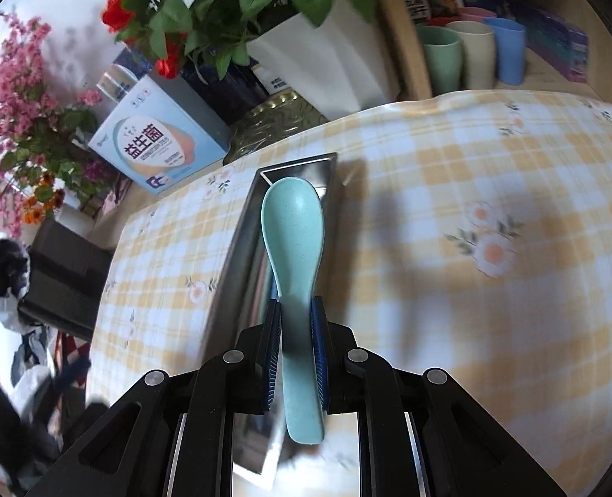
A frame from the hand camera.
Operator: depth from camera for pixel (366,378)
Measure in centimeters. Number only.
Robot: 6.8
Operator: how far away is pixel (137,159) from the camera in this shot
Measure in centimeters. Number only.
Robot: 45.2
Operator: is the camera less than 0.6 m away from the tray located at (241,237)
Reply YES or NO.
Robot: YES
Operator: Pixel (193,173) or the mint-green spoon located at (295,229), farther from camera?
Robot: pixel (193,173)
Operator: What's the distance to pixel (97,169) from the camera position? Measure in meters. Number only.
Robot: 0.665
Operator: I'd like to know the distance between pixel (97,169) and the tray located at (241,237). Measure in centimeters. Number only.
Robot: 85.1
